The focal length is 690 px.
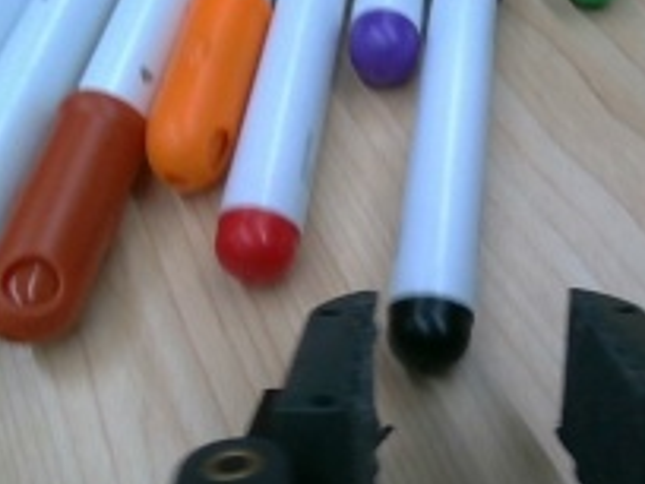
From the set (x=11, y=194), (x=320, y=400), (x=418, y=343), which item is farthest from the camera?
(x=11, y=194)

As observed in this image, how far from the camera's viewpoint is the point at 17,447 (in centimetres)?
11.9

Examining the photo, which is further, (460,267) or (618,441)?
(460,267)

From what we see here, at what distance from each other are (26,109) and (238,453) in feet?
0.320

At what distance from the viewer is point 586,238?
5.14 inches

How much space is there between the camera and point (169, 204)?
0.142 meters

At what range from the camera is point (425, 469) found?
0.111 m

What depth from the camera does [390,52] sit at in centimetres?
14.5

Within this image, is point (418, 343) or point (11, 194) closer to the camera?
point (418, 343)

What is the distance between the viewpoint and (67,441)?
0.391ft

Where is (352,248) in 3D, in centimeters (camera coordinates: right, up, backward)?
(0.6, -0.1, -13.4)

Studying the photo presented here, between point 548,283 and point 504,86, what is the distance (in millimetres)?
49

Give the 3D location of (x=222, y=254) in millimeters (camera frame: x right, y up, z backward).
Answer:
(-17, -2, -125)

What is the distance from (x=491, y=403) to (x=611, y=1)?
0.350 feet

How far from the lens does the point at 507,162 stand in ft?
0.463

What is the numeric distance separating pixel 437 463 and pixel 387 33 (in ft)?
0.283

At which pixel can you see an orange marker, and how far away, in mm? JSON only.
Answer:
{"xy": [207, 86], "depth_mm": 138}

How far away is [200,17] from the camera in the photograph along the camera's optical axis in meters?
0.146

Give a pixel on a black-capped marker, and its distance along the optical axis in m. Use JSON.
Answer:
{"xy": [441, 216], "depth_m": 0.119}
